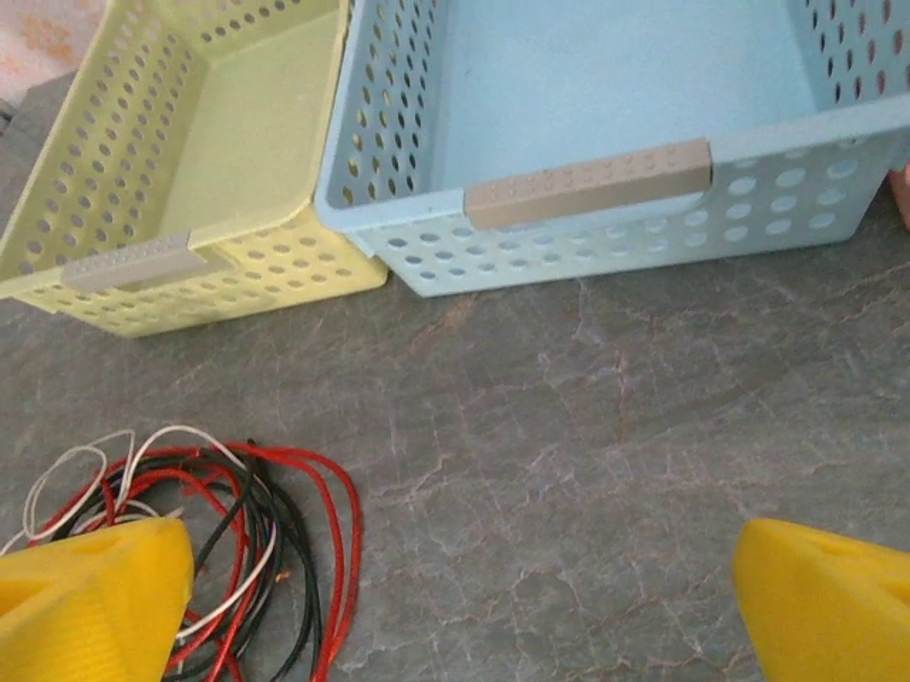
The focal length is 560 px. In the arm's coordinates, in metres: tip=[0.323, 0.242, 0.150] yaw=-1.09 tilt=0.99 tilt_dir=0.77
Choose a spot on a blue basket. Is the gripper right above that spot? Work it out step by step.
Blue basket: pixel (796, 213)
Where the gripper would land: (604, 587)
Error right in the picture ≈ 0.090 m
Error up in the picture ≈ 0.122 m
Picture right, in the arm's axes = (cos(yaw), sin(yaw)) = (cos(-1.09), sin(-1.09)) = (0.462, -0.887)
Picture up, in the arm's axes = (-sin(yaw), cos(yaw)) = (0.887, 0.462)
Move = error right * picture right + error up * picture up = 0.090 * (0.462, -0.887) + 0.122 * (0.887, 0.462) = (0.150, -0.023) m
New position = tip + move = (0.323, 0.242) + (0.150, -0.023) = (0.473, 0.219) m
Distance to move = sqrt(0.150^2 + (-0.023)^2) = 0.152 m
Lined up (within 0.02 m)? 0.152 >= 0.02, so no
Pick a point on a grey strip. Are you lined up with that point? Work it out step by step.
Grey strip: pixel (586, 183)
Where the gripper would land: (604, 587)
Error right in the picture ≈ 0.022 m (measured parallel to the ground, though from here the point appears left of the landing spot)
Error up in the picture ≈ 0.114 m
Picture right, in the arm's axes = (cos(yaw), sin(yaw)) = (cos(-1.09), sin(-1.09)) = (0.462, -0.887)
Picture up, in the arm's axes = (-sin(yaw), cos(yaw)) = (0.887, 0.462)
Move = error right * picture right + error up * picture up = 0.022 * (0.462, -0.887) + 0.114 * (0.887, 0.462) = (0.111, 0.033) m
New position = tip + move = (0.323, 0.242) + (0.111, 0.033) = (0.434, 0.275) m
Distance to move = sqrt(0.111^2 + 0.033^2) = 0.116 m
Lined up (within 0.02 m)? 0.116 >= 0.02, so no
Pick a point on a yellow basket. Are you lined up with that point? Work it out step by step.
Yellow basket: pixel (270, 257)
Where the gripper would land: (604, 587)
Error right in the picture ≈ -0.130 m
Error up in the picture ≈ 0.144 m
Picture right, in the arm's axes = (cos(yaw), sin(yaw)) = (cos(-1.09), sin(-1.09)) = (0.462, -0.887)
Picture up, in the arm's axes = (-sin(yaw), cos(yaw)) = (0.887, 0.462)
Move = error right * picture right + error up * picture up = -0.130 * (0.462, -0.887) + 0.144 * (0.887, 0.462) = (0.068, 0.182) m
New position = tip + move = (0.323, 0.242) + (0.068, 0.182) = (0.391, 0.424) m
Distance to move = sqrt(0.068^2 + 0.182^2) = 0.194 m
Lined up (within 0.02 m)? 0.194 >= 0.02, so no
